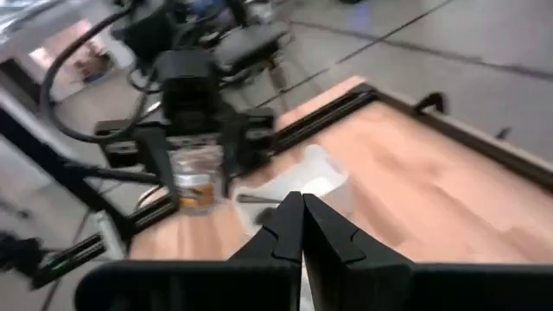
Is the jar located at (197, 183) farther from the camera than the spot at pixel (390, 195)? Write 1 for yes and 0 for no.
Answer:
0
